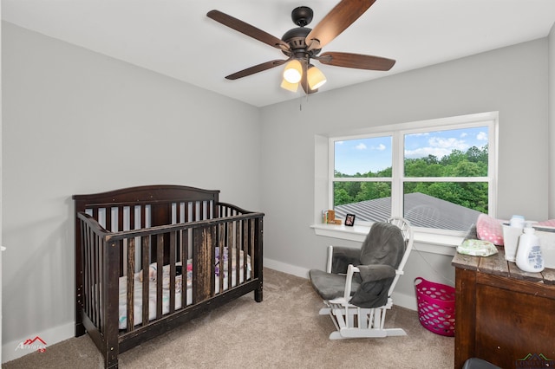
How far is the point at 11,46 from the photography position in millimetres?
1949

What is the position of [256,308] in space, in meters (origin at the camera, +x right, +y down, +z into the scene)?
(-0.20, 1.16, 2.64)

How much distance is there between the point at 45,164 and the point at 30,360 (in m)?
1.37

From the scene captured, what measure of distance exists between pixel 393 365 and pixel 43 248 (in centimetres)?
261

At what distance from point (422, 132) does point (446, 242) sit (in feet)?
3.74

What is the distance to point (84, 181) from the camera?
2.28 metres

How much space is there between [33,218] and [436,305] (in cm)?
311

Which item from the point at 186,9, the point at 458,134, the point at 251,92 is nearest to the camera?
the point at 186,9

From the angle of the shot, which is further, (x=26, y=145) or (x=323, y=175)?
(x=323, y=175)

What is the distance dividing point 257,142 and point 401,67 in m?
1.97

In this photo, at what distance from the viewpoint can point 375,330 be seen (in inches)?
85.0

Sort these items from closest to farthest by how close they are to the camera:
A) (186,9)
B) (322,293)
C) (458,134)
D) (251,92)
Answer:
(186,9)
(322,293)
(458,134)
(251,92)

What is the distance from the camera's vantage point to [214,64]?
2.56 meters

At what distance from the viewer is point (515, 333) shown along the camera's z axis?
1.29 meters

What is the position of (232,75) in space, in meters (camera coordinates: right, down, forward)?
(-0.33, -0.80, 2.08)

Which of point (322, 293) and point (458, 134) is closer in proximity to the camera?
point (322, 293)

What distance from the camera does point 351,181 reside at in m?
3.44

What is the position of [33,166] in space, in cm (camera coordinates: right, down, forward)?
(-177, -13, 204)

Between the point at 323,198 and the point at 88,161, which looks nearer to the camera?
the point at 88,161

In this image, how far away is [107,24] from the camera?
196 cm

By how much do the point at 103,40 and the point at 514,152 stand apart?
3298 millimetres

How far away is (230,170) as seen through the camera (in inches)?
138

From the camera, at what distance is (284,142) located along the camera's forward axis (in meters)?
3.65
